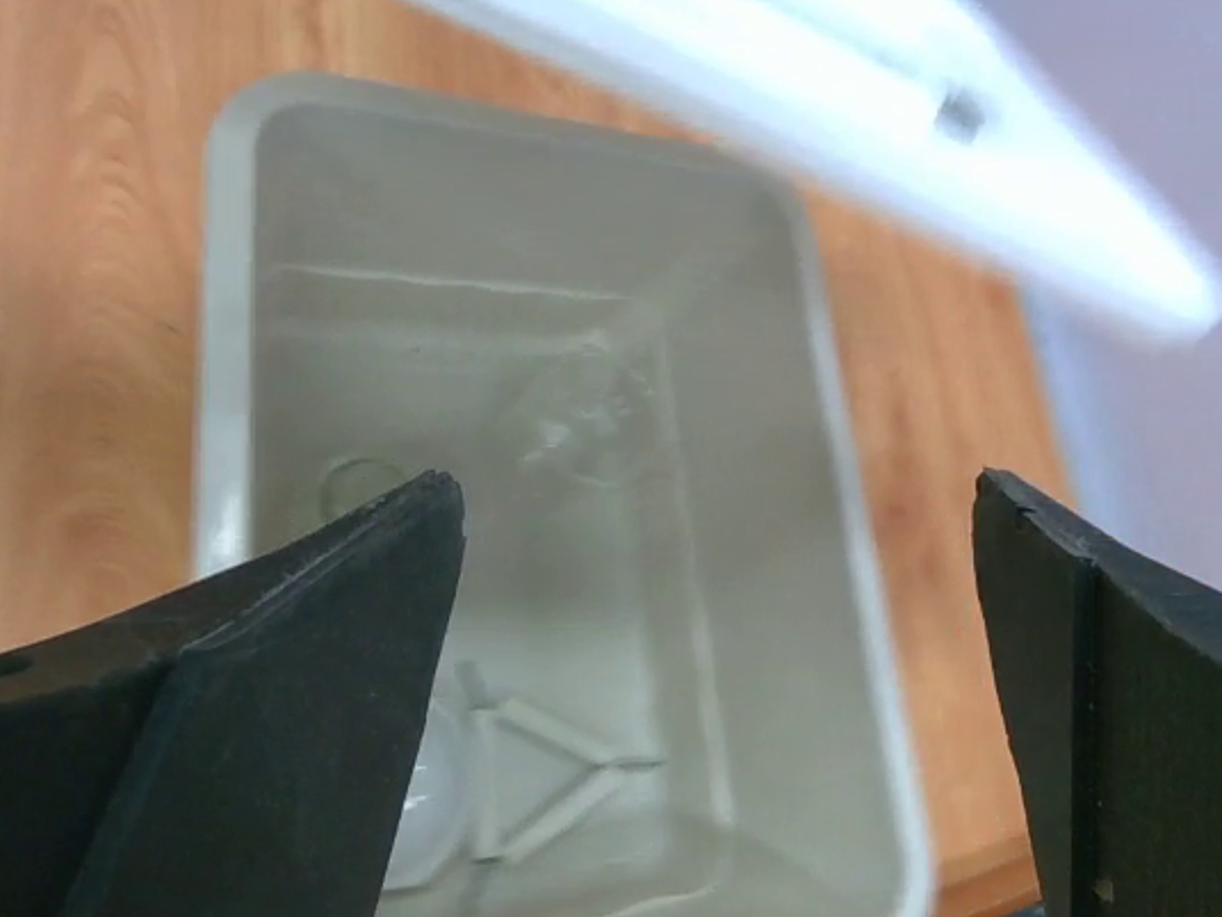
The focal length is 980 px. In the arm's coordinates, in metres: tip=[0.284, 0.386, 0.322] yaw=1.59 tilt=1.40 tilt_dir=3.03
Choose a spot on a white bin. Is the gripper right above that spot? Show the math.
White bin: at (518, 293)
Going straight down, the gripper lands at: (254, 718)
Error right in the image ≈ 0.060 m
Error up in the image ≈ 0.184 m
Image right, in the arm's axes = (cos(yaw), sin(yaw)) = (cos(1.59), sin(1.59)) = (-0.019, 1.000)
Image up, in the arm's axes = (-sin(yaw), cos(yaw)) = (-1.000, -0.019)
Move = error right × image right + error up × image up = 0.060 × (-0.019, 1.000) + 0.184 × (-1.000, -0.019) = (-0.185, 0.057) m
Target = tip + move = (0.284, 0.386) + (-0.185, 0.057) = (0.099, 0.443) m
Distance to move = √((-0.185)² + 0.057²) = 0.194 m
Lined up (within 0.02 m)? 0.194 ≥ 0.02, so no
